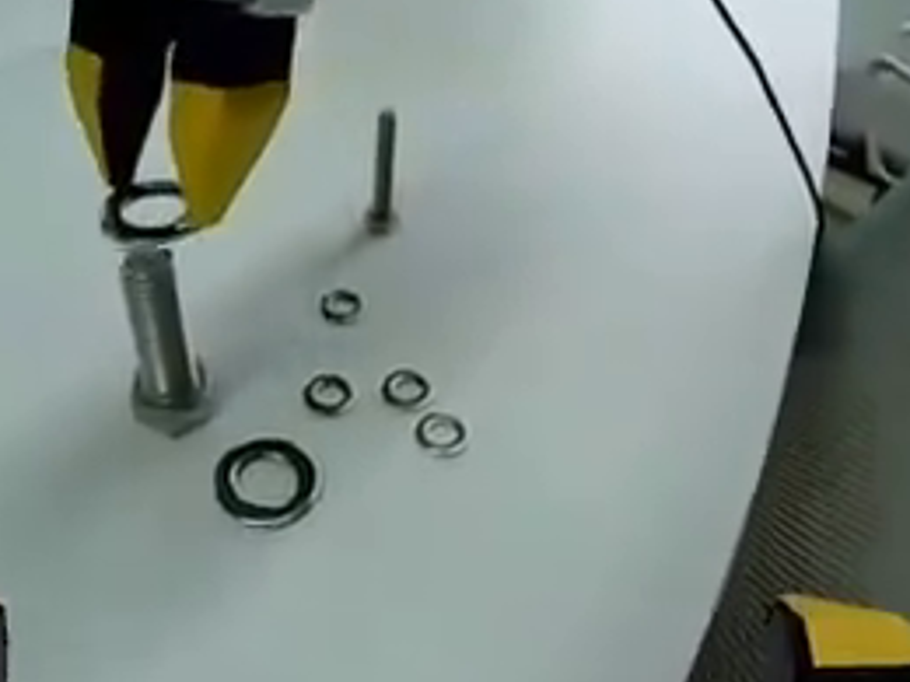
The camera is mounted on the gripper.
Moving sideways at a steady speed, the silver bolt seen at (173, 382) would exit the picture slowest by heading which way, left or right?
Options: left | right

right

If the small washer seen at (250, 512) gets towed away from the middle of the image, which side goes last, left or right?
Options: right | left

right

